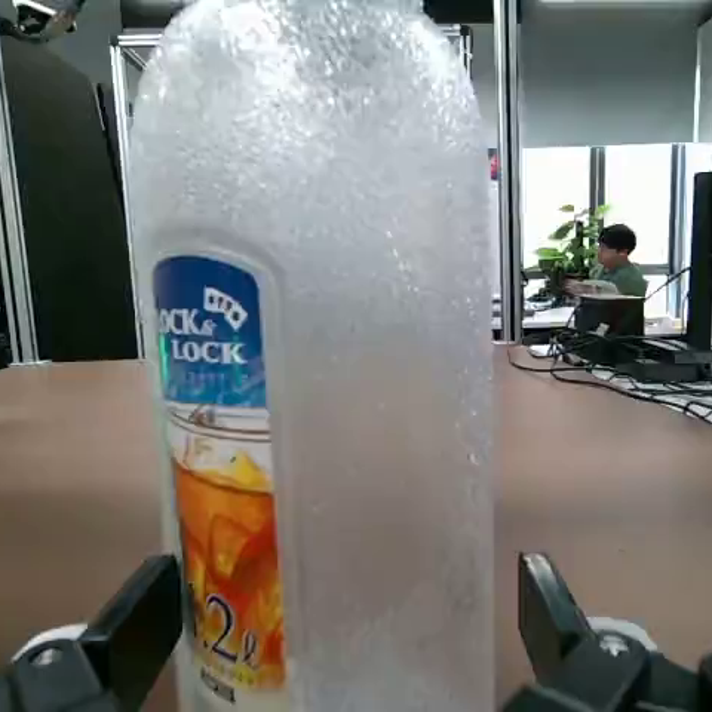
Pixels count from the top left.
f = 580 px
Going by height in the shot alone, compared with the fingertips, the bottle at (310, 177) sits higher.
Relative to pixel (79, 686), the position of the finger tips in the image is higher.
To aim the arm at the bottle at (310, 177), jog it 0.3 inches to the left and 3.7 inches up.
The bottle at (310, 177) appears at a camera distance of 4.5 inches.
